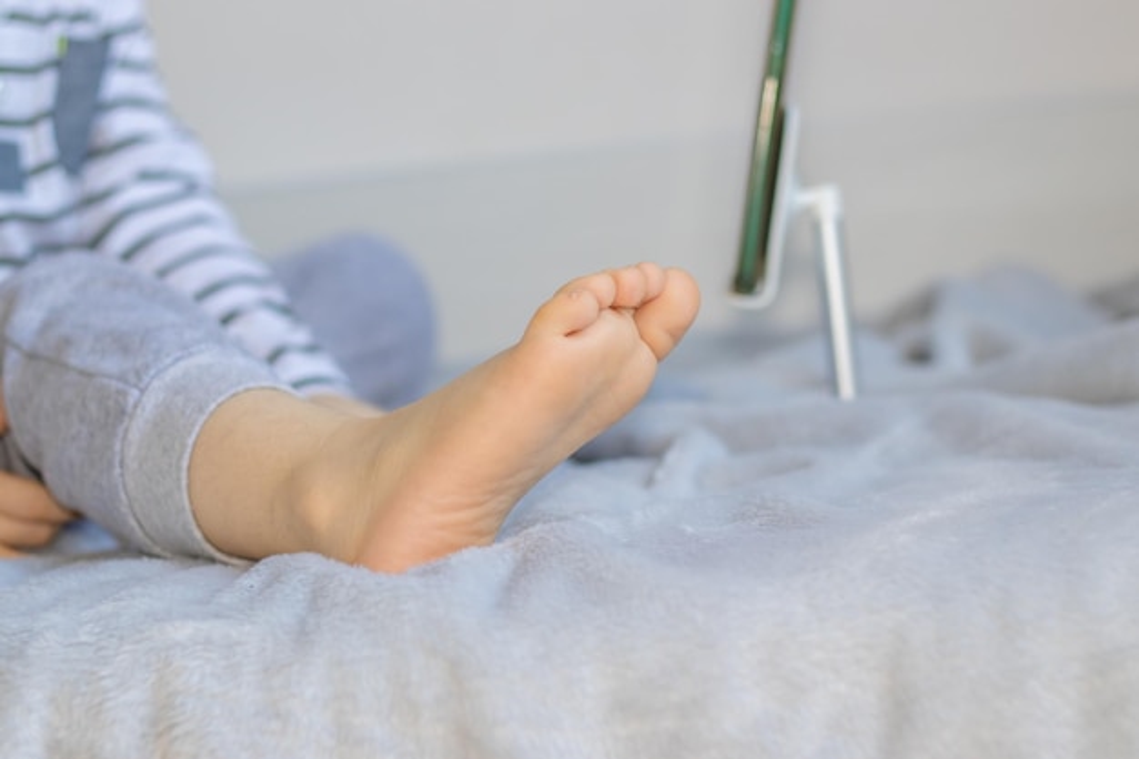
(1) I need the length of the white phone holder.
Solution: 131mm end to end.
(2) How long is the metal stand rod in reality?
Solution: Estimated 95mm.
